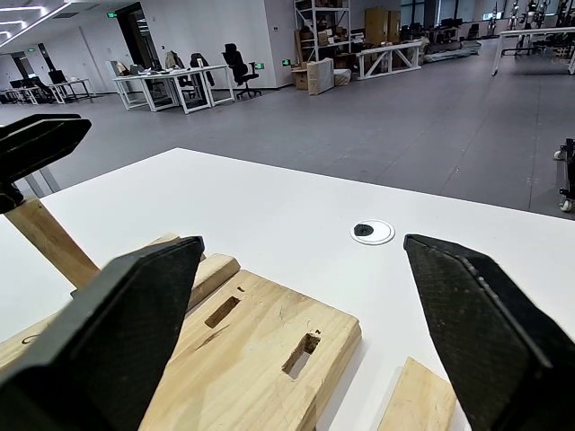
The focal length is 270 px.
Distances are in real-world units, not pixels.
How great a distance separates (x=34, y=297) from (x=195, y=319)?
0.269 meters

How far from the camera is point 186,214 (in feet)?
1.571

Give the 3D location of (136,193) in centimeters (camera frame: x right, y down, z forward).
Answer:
(-34.6, -7.6, 58.5)

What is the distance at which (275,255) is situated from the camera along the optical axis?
34.8 cm

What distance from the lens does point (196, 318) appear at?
245 millimetres

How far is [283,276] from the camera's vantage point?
1.030 feet

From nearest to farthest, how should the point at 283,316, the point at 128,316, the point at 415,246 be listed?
1. the point at 128,316
2. the point at 415,246
3. the point at 283,316

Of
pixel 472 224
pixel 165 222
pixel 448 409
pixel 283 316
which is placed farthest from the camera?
pixel 165 222

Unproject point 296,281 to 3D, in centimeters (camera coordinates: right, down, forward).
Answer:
(-0.1, 5.9, 30.4)

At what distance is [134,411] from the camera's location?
0.066 m

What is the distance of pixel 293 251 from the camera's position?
34.7 cm

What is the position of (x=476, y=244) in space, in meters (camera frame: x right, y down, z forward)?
(0.202, 0.018, 0.309)

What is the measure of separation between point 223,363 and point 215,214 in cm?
30.0

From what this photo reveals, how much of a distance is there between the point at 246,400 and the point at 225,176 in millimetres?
490

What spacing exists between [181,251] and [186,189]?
1.728 ft

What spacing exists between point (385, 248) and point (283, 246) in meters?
0.129

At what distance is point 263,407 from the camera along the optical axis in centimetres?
17.5

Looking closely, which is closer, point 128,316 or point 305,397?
point 128,316

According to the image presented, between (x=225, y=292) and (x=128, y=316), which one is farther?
(x=225, y=292)

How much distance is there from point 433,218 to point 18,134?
1.354ft

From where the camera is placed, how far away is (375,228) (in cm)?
36.2

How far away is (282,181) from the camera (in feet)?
1.738
